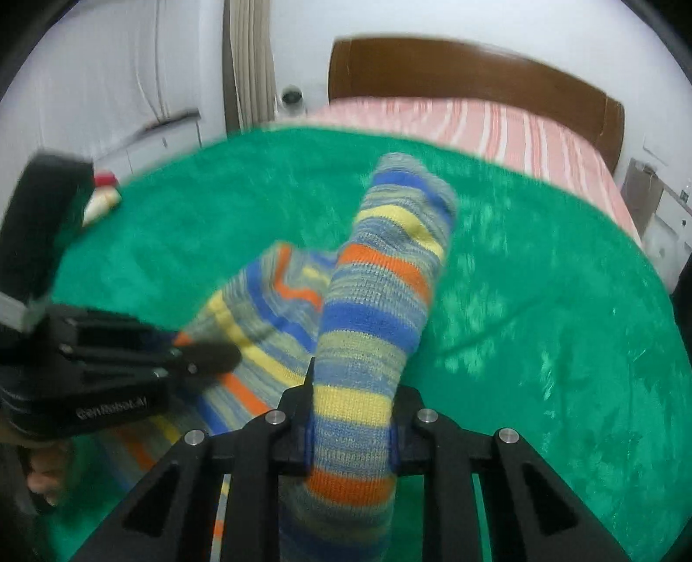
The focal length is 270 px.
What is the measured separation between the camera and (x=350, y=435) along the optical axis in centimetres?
7.2

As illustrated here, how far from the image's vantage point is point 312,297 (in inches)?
7.44

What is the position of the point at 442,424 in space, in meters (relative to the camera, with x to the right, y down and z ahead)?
(0.029, 0.043, 0.070)

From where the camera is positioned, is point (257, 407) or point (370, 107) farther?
point (370, 107)

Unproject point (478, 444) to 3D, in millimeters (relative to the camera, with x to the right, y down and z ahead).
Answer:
(40, 49, 63)

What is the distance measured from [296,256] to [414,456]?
0.632ft

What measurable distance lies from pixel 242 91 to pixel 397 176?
230.1 cm

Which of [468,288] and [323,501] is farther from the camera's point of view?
[468,288]

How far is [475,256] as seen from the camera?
0.959ft

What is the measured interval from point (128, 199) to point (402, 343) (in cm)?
66.1

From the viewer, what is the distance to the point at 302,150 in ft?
2.000

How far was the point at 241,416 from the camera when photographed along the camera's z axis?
0.122 meters

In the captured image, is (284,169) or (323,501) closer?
(323,501)

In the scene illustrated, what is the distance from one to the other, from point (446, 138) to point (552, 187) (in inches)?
19.46

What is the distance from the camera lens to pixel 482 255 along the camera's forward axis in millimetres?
294

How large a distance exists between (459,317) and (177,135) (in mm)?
2206

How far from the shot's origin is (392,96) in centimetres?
132.8

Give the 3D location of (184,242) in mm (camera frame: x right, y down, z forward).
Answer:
(-207, -52, 300)

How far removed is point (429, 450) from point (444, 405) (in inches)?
4.34

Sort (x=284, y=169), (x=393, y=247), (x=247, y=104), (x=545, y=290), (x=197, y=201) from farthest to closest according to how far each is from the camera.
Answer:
(x=247, y=104) > (x=284, y=169) > (x=197, y=201) > (x=545, y=290) > (x=393, y=247)

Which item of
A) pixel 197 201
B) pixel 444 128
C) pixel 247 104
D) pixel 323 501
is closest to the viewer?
pixel 323 501

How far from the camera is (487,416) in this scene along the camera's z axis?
150 millimetres

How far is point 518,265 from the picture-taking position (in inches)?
11.22
